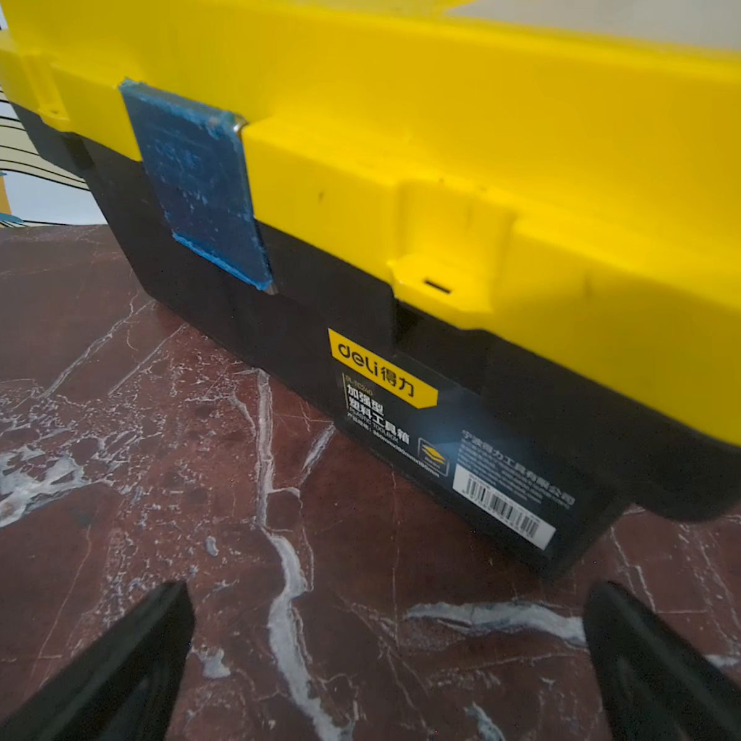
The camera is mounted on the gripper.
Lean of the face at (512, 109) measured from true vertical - 18 deg
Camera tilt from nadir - 43 deg
